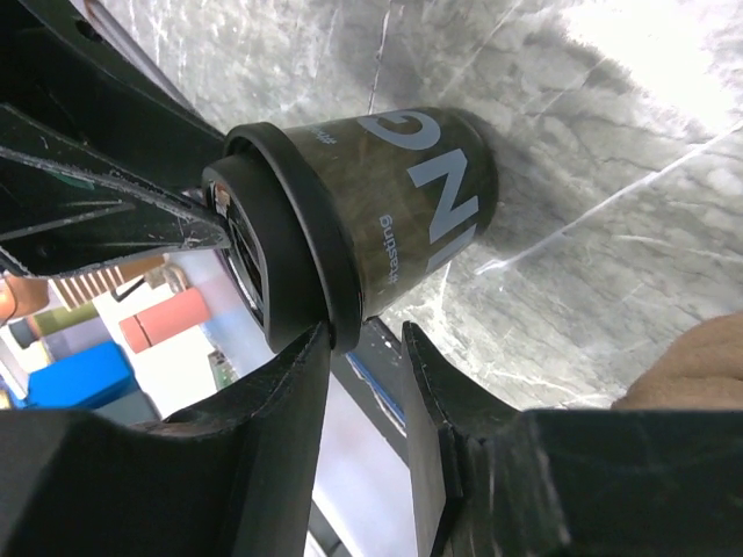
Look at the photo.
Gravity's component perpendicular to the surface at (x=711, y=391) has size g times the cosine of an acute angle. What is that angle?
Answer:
88 deg
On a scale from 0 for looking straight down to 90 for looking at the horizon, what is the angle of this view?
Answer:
60 deg
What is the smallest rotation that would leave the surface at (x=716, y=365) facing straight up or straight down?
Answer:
46 deg
